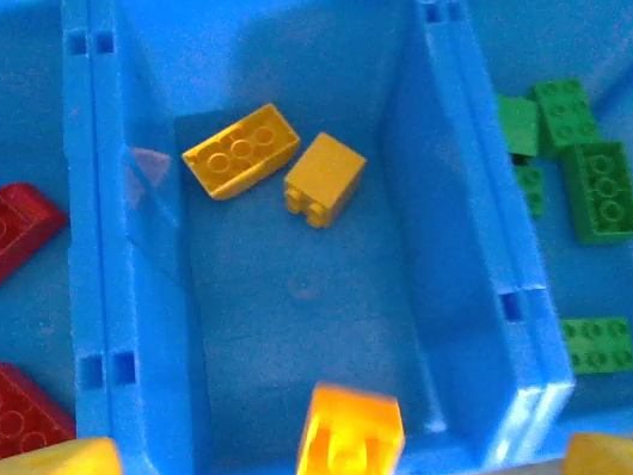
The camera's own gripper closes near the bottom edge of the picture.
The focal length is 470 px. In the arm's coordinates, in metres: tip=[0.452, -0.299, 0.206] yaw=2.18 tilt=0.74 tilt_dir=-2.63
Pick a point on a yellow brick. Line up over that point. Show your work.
Yellow brick: pixel (324, 178)
Where the gripper would land: (321, 449)
Error right in the picture ≈ 0.006 m
Error up in the picture ≈ 0.142 m
Picture right, in the arm's axes = (cos(yaw), sin(yaw)) = (cos(2.18), sin(2.18)) = (-0.572, 0.820)
Picture up, in the arm's axes = (-sin(yaw), cos(yaw)) = (-0.820, -0.572)
Move = error right × picture right + error up × picture up = 0.006 × (-0.572, 0.820) + 0.142 × (-0.820, -0.572) = (-0.120, -0.076) m
Goal = tip + move = (0.452, -0.299) + (-0.120, -0.076) = (0.332, -0.375) m
Length of the move = √((-0.120)² + (-0.076)²) = 0.142 m
Lined up already (within 0.02 m)? 0.142 ≥ 0.02, so no
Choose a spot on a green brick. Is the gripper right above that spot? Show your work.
Green brick: pixel (601, 349)
Where the gripper would land: (321, 449)
Error right in the picture ≈ 0.165 m
Error up in the picture ≈ 0.049 m
Picture right, in the arm's axes = (cos(yaw), sin(yaw)) = (cos(2.18), sin(2.18)) = (-0.572, 0.820)
Picture up, in the arm's axes = (-sin(yaw), cos(yaw)) = (-0.820, -0.572)
Move = error right × picture right + error up × picture up = 0.165 × (-0.572, 0.820) + 0.049 × (-0.820, -0.572) = (-0.135, 0.107) m
Goal = tip + move = (0.452, -0.299) + (-0.135, 0.107) = (0.317, -0.192) m
Length of the move = √((-0.135)² + 0.107²) = 0.172 m
Lined up (within 0.02 m)? 0.172 ≥ 0.02, so no
